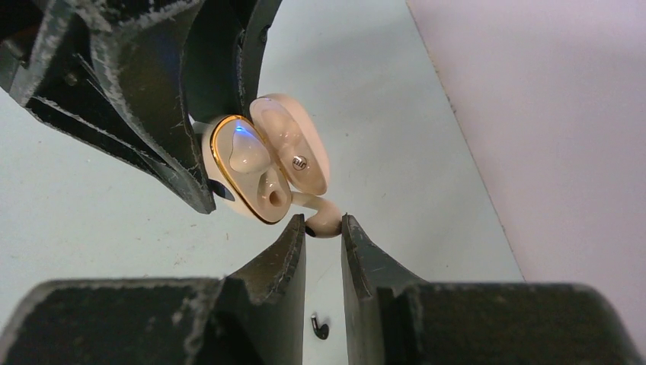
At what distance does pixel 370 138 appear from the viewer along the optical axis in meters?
0.482

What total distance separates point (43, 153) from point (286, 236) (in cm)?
28.2

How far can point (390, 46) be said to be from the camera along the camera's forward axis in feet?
1.731

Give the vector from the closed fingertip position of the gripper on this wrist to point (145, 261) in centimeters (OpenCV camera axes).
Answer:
(-17.0, 5.6, 15.9)

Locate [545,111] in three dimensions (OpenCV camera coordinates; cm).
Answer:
(34.2, -11.3, 50.5)

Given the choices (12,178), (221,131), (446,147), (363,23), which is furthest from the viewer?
(446,147)

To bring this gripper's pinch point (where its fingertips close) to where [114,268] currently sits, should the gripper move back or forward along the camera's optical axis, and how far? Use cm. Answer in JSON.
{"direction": "forward", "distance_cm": 14.5}

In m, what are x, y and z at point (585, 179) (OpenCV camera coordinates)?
(0.410, -0.007, 0.511)

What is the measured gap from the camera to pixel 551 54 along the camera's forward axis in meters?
0.465

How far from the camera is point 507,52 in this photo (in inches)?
19.80

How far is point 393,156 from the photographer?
1.650 ft

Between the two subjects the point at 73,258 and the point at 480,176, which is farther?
the point at 480,176

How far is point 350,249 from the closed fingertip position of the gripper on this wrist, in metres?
0.046

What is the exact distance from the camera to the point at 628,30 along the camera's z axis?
400mm

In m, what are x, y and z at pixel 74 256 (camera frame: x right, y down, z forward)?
(-0.217, 0.063, 0.280)

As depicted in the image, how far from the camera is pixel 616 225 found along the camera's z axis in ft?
1.675

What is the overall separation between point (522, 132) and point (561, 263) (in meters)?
0.267

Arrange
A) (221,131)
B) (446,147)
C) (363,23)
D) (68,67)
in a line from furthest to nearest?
(446,147), (363,23), (221,131), (68,67)

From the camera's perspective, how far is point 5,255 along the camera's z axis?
0.843ft

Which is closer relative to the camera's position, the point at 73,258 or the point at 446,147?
the point at 73,258

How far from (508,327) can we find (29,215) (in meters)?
0.352

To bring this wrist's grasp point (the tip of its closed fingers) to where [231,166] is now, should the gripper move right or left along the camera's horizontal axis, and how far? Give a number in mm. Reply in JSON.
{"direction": "left", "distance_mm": 35}

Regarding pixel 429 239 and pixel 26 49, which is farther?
pixel 429 239

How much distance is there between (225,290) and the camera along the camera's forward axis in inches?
1.38

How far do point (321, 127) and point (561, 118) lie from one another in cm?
37.1

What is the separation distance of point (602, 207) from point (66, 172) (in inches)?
27.70

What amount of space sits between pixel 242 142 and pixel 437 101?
1.729 ft
